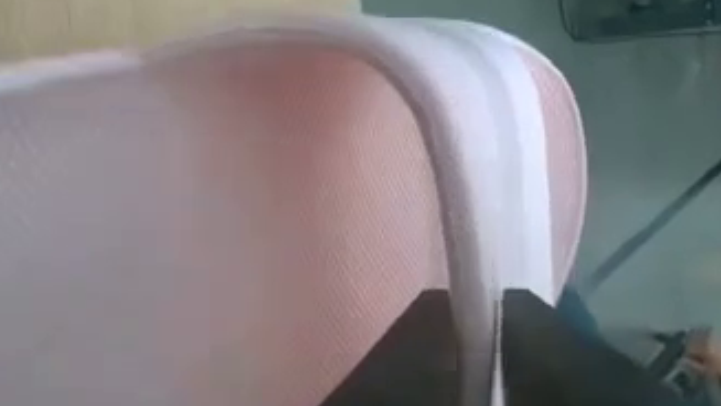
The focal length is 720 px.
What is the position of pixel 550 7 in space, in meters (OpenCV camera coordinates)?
(0.623, -0.638, 2.290)

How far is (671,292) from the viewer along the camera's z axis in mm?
3210

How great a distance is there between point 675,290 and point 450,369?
3.52 metres

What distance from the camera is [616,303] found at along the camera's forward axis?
2.78 meters

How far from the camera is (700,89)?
132.22 inches

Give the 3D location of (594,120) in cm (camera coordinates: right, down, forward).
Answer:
(85.9, -30.3, 255.9)

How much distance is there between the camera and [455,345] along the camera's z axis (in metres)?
0.09

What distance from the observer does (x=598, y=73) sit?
256.6 centimetres

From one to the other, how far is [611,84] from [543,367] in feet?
9.09

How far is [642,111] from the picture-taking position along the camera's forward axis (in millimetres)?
2871

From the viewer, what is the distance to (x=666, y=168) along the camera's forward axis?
122.25 inches

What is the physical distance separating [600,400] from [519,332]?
0.02m

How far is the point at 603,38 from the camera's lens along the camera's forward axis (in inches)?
95.30

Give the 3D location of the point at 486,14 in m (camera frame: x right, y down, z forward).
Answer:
(0.365, -0.542, 2.031)

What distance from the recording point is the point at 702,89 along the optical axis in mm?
3384
